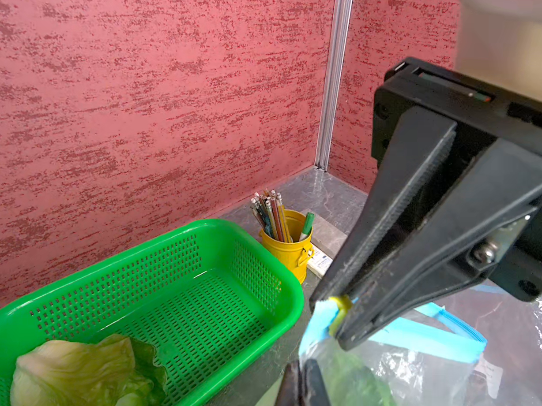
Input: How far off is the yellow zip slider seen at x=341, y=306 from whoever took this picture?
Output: 10.0 centimeters.
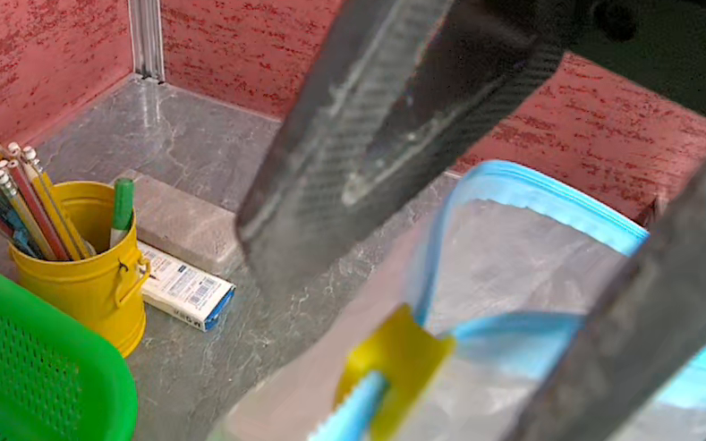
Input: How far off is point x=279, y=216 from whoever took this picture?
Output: 6.5 centimeters.
